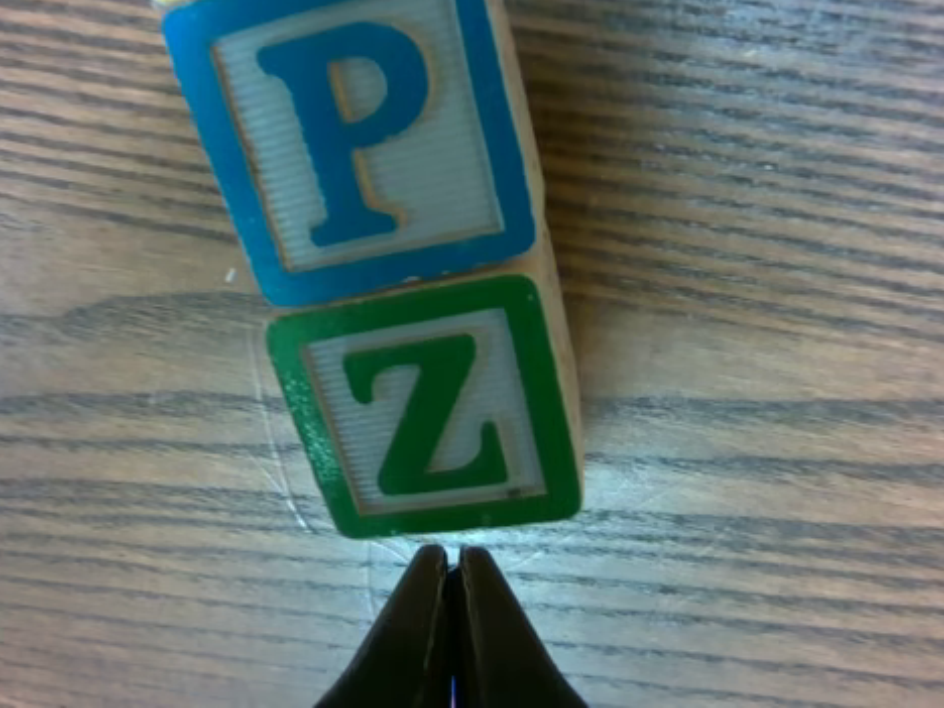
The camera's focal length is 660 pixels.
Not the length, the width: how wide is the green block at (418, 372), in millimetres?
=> Somewhere near 30 millimetres.
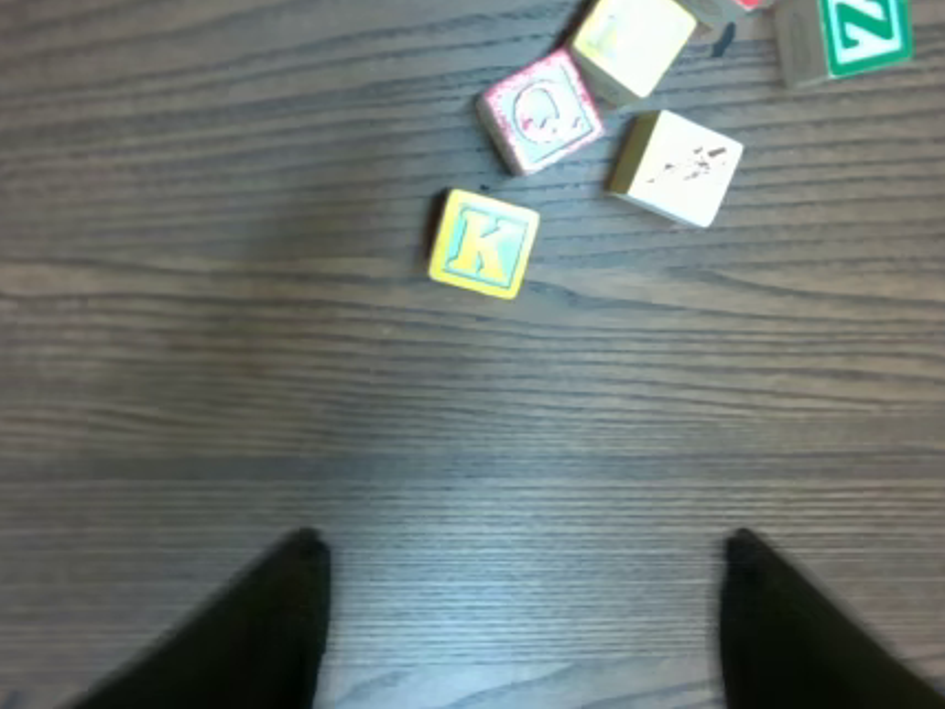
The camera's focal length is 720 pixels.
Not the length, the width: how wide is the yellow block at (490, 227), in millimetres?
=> Somewhere near 29 millimetres.
